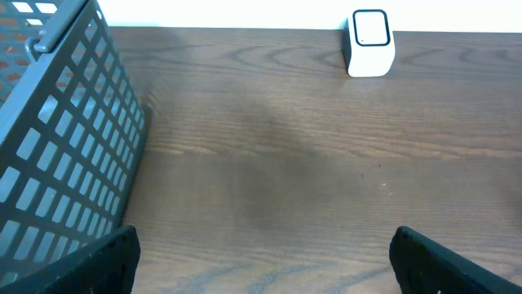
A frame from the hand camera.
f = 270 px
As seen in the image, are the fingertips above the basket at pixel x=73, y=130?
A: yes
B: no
B
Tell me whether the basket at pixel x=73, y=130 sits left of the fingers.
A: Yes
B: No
A
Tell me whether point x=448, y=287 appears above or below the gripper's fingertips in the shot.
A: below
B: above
A
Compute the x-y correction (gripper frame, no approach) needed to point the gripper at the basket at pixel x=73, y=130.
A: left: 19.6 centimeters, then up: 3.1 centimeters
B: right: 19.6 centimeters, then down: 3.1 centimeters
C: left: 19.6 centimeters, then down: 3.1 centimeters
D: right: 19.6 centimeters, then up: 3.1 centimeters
C
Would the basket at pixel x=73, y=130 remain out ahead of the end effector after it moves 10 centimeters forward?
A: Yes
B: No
A
